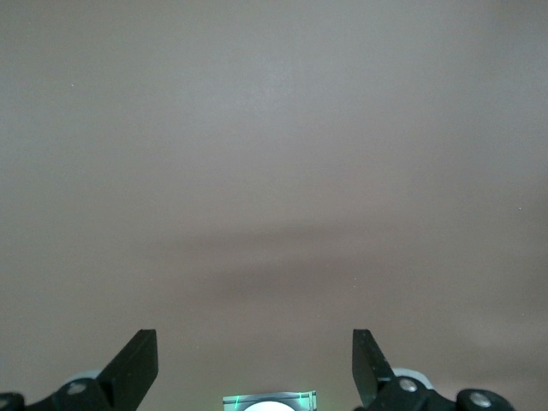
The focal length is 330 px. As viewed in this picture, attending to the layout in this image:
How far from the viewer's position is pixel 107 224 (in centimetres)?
61.5

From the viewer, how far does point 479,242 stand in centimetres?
63.6

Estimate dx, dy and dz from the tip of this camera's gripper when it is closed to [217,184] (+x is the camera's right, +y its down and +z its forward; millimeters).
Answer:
(-96, -107, 440)

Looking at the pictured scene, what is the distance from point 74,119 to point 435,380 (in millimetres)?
870

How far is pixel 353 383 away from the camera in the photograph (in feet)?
2.260

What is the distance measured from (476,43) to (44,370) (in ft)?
3.368

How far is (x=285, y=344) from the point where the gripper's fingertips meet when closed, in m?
0.548

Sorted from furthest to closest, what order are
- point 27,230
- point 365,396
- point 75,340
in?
point 75,340 → point 27,230 → point 365,396

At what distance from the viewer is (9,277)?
630 millimetres

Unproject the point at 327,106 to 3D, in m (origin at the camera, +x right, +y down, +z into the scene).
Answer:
(0.089, -0.181, 0.583)

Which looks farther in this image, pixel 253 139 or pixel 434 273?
pixel 434 273

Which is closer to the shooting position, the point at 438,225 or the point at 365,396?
the point at 365,396

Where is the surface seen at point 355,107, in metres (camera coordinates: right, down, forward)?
(0.140, -0.180, 0.584)

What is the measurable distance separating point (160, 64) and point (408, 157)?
467mm

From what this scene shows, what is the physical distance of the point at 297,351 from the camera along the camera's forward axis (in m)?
0.673

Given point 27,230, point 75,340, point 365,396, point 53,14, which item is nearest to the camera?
point 365,396

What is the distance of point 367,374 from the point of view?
0.402 feet

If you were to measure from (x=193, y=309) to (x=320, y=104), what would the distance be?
0.456 m

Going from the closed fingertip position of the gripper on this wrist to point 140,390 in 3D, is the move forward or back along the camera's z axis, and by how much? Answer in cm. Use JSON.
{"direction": "back", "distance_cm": 3.1}

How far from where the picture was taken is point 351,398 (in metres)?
0.696

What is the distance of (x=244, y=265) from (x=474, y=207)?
0.450 meters

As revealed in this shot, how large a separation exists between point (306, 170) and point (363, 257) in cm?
20.0

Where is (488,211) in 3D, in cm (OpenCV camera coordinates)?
(40.2, 0.3, 62.5)

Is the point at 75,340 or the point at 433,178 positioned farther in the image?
the point at 75,340

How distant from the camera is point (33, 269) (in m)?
0.628

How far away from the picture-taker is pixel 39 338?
655 mm

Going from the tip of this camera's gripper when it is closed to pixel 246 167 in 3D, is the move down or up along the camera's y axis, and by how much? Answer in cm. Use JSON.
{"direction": "up", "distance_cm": 13.8}
